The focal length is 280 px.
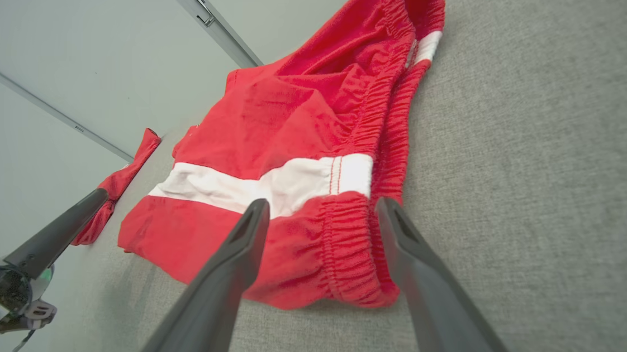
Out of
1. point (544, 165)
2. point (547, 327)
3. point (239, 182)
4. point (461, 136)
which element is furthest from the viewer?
point (239, 182)

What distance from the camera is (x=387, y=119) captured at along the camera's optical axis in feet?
0.499

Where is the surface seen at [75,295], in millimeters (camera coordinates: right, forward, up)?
(-348, 387, -175)

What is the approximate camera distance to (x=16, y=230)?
1.029 m

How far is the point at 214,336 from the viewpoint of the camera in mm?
61

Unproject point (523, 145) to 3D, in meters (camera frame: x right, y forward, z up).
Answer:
(0.087, 0.114, 0.013)

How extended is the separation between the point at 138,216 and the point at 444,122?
0.895ft

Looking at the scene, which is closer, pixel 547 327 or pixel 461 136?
pixel 547 327

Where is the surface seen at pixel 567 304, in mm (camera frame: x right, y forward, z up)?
(80, 83, -41)

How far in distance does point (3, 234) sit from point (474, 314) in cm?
155.8

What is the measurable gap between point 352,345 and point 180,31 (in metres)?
0.852

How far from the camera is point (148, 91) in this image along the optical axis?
93.6 centimetres

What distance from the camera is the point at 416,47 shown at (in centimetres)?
16.9

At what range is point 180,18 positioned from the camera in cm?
70.3

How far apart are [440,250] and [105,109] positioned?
50.97 inches

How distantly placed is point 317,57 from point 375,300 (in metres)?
0.171

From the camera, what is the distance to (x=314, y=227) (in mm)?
119

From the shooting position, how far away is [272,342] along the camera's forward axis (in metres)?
0.141

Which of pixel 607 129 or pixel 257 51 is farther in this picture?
pixel 257 51

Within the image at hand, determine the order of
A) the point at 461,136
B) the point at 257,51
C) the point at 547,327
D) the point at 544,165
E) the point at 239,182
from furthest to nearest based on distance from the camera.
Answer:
1. the point at 257,51
2. the point at 239,182
3. the point at 461,136
4. the point at 544,165
5. the point at 547,327

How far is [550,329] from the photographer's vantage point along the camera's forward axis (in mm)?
82

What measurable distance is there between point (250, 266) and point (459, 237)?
0.084 metres

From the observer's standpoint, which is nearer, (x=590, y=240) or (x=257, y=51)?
(x=590, y=240)
